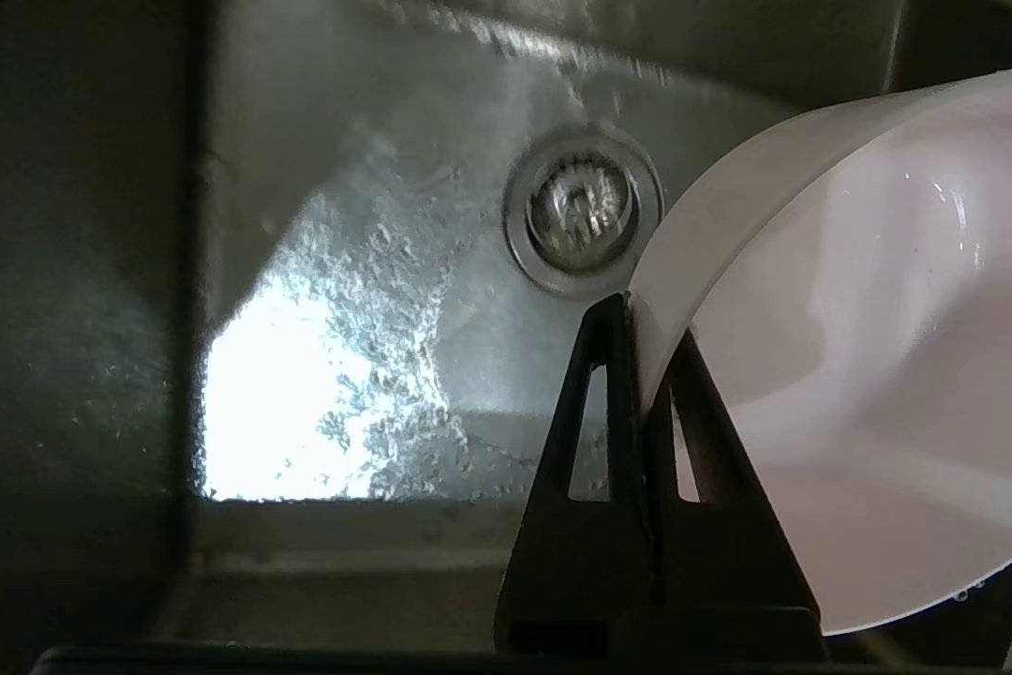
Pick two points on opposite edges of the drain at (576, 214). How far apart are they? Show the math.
Real size ≈ 12.0 cm
Edge pixels: (540, 287), (616, 136)
Size in the image = sqrt((616 - 540)^2 + (287 - 136)^2) = 169 px
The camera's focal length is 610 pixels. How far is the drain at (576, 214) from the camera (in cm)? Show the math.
Depth = focal length * real size / size in the image = 610 * 12.0 / 169 = 43.3 cm
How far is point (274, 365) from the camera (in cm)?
39.5
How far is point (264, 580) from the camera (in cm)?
41.3
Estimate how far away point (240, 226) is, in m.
0.37
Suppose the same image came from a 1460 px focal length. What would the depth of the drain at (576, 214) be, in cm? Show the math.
Depth = focal length * real size / size in the image = 1460 * 12.0 / 169 = 103.7 cm
